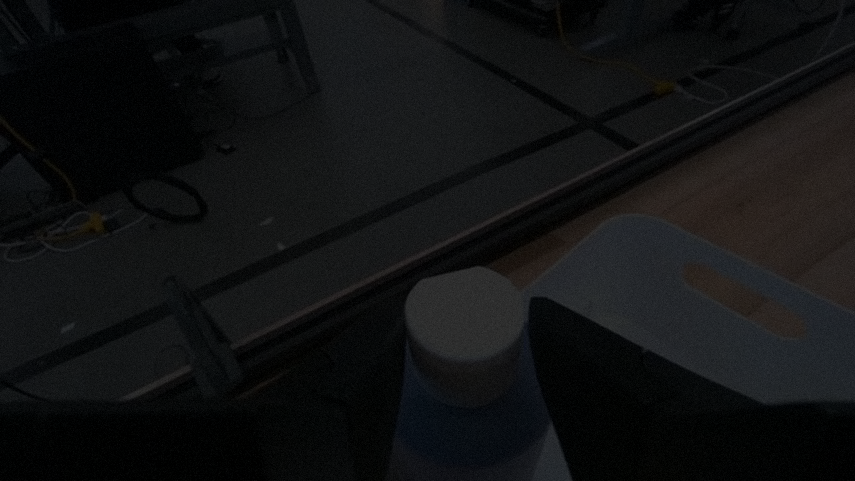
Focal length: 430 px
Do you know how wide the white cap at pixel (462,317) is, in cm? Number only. 2.4
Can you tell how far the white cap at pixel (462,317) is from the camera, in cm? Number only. 9.1
